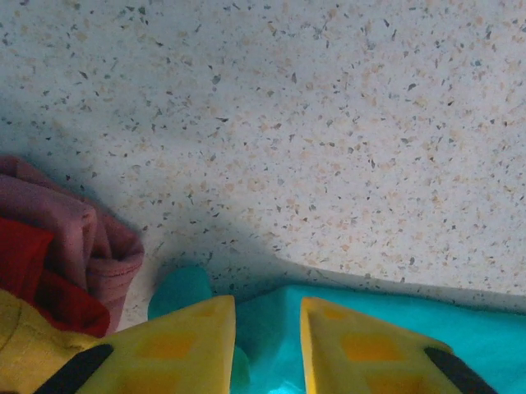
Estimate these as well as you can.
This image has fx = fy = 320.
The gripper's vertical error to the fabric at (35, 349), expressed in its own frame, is 8 mm down.
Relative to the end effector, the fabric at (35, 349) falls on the left.
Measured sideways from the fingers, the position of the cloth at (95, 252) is 69 mm to the left.
